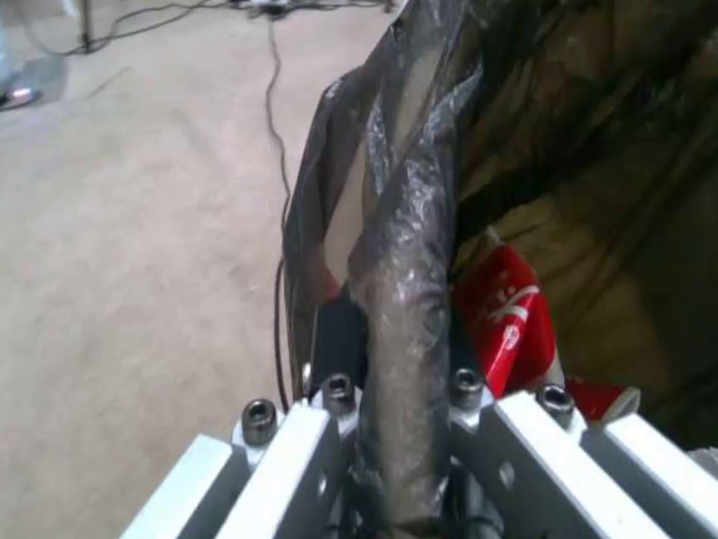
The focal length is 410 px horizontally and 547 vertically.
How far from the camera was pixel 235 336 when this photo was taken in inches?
27.09

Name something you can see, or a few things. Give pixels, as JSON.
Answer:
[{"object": "red-and-white paper cup", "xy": [508, 317]}]

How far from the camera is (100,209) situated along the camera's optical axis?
926 millimetres

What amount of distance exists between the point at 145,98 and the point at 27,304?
2.360 feet

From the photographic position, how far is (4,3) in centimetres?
196.9

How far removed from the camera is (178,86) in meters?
1.35

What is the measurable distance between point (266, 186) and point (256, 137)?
20.5cm

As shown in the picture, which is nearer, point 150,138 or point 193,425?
point 193,425

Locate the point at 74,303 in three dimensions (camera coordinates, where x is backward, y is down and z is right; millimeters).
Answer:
(-746, 48, -533)

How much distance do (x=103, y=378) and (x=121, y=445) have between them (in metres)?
0.12

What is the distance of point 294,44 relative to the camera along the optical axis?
159.0 centimetres

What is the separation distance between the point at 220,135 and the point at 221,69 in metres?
0.40

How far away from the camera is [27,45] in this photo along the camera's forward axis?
160.9 centimetres

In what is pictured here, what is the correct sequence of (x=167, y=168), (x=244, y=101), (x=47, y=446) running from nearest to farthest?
(x=47, y=446) → (x=167, y=168) → (x=244, y=101)

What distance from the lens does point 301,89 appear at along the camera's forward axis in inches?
52.54

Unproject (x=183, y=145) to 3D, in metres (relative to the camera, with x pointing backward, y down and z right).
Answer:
(-1.105, -0.254, -0.478)

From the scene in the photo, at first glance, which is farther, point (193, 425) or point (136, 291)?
point (136, 291)

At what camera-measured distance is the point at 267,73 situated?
4.638 feet
